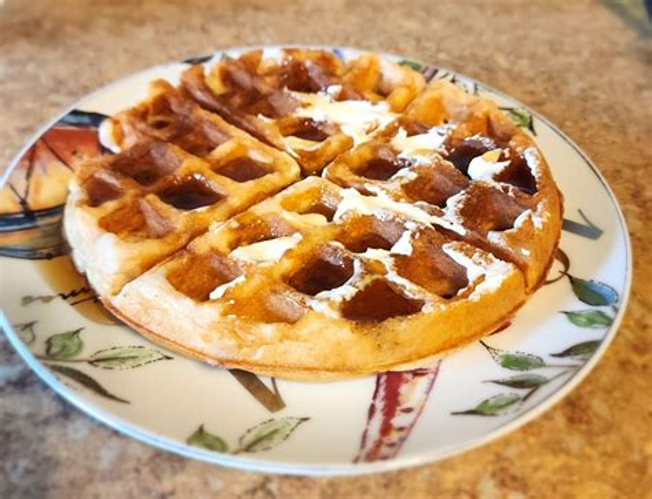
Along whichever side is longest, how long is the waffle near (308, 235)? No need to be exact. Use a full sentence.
The longest visible dimension of the waffle near (308, 235) is 183 millimetres.
